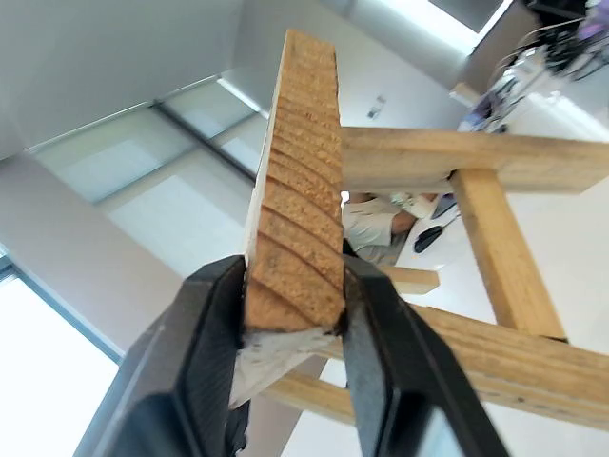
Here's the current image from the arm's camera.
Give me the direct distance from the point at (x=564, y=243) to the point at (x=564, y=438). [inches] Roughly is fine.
about 11 in
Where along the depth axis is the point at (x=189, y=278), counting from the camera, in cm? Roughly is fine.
about 8 cm
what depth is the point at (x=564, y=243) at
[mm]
about 397 mm
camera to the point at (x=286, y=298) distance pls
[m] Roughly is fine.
about 0.08 m
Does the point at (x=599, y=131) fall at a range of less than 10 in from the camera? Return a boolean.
false
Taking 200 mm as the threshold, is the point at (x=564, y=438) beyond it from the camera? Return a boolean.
true
